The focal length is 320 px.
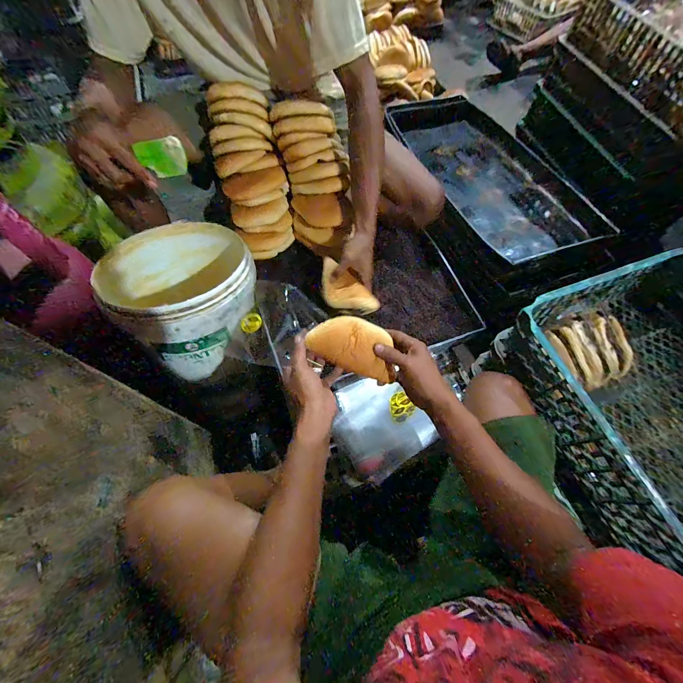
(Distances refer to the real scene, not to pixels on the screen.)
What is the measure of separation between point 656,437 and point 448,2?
105.31 inches

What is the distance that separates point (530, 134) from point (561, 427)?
4.185ft

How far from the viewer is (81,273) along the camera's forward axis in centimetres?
62.4

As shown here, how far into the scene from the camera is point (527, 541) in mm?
380

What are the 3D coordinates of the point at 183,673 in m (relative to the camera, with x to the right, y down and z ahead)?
(-0.187, 0.393, 0.374)

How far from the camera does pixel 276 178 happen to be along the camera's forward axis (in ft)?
2.335

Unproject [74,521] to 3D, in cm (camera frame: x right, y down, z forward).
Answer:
(-26.9, 18.2, 31.8)

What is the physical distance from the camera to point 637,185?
3.350 ft

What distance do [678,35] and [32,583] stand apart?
1.776m

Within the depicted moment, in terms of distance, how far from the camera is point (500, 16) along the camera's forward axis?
189.5cm

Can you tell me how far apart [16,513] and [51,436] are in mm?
71

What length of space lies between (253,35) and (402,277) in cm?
56.7

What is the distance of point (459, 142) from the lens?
1.146 m

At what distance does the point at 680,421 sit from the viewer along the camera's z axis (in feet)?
2.049

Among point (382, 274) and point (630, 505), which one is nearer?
point (630, 505)

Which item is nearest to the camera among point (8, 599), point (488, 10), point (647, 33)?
point (8, 599)

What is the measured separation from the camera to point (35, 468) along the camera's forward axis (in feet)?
0.966

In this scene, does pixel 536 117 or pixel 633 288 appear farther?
pixel 536 117

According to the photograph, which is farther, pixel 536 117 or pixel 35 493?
pixel 536 117

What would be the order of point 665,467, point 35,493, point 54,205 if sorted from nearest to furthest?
point 35,493 → point 665,467 → point 54,205

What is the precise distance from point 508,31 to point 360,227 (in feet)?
7.340

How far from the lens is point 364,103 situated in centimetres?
58.5

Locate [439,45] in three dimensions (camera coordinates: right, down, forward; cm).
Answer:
(57.0, -172.9, 184.5)
